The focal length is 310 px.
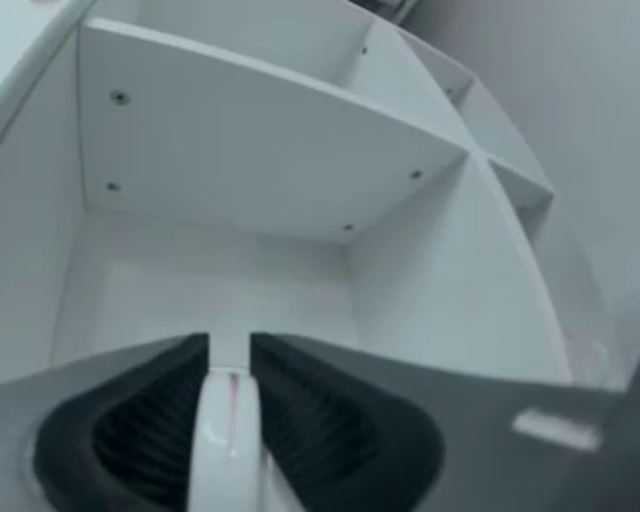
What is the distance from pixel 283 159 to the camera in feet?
0.954

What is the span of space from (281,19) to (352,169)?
0.315 m

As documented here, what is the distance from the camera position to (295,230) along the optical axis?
43.8 centimetres

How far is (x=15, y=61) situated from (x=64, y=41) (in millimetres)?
56

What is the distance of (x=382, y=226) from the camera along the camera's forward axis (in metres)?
0.441

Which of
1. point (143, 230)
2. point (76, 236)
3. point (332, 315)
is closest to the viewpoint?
point (76, 236)

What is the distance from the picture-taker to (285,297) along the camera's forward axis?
41.9 centimetres

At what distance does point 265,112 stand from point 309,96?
1.53 inches

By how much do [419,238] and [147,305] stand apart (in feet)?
1.076

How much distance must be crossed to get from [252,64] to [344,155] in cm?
13.7

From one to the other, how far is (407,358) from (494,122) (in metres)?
0.492

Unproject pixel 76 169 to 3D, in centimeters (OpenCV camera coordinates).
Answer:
(-22.2, -7.3, 21.6)

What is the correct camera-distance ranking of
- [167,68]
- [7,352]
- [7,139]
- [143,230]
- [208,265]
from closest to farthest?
[7,139] < [7,352] < [167,68] < [143,230] < [208,265]

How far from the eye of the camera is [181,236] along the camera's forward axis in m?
0.361

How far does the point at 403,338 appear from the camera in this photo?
40.1cm

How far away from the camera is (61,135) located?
0.495 ft

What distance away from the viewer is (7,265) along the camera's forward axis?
109 mm

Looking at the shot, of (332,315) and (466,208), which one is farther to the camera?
(332,315)

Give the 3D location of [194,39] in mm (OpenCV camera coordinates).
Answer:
(-191, -359, 398)

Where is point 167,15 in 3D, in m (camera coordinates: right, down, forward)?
(-0.219, -0.378, 0.345)

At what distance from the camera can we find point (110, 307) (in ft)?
0.930

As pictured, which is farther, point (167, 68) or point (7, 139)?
point (167, 68)

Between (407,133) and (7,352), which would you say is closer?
(7,352)
